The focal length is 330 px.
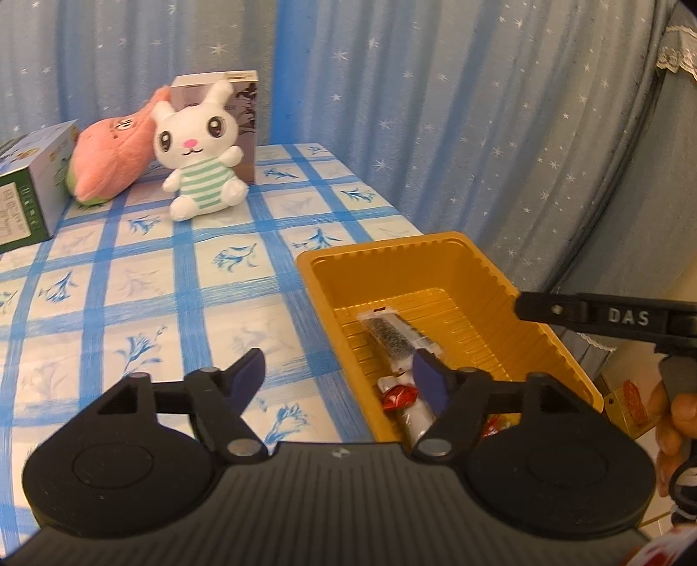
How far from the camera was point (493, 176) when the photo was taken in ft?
2.88

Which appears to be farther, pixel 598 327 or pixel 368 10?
pixel 368 10

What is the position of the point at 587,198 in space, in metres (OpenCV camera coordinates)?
(0.878, -0.272, 0.883)

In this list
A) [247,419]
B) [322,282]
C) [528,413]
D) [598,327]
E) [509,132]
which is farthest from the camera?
[509,132]

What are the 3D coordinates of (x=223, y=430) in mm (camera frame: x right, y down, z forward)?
(-27, 36, 65)

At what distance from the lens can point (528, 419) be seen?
64mm

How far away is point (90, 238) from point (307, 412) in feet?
1.29

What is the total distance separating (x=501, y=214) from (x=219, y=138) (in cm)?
95.6

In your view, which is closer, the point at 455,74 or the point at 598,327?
the point at 598,327

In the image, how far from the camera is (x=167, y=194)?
0.47m

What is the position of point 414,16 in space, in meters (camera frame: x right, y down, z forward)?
(0.165, -0.572, 0.537)

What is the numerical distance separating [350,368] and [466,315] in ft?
0.67

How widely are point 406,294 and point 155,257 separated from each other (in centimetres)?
31.8

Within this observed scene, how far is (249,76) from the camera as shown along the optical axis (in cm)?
42.4

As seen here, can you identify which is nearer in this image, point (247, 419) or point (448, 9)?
point (247, 419)

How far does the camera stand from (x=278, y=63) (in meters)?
0.59

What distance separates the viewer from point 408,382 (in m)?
0.26

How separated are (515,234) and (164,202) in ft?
3.66

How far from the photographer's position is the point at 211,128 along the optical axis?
37.9 centimetres

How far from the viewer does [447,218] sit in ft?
3.19

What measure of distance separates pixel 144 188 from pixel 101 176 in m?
0.11

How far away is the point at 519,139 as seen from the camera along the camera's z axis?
789 millimetres

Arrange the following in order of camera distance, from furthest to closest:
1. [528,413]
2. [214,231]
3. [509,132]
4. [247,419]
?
[509,132] > [214,231] > [247,419] > [528,413]
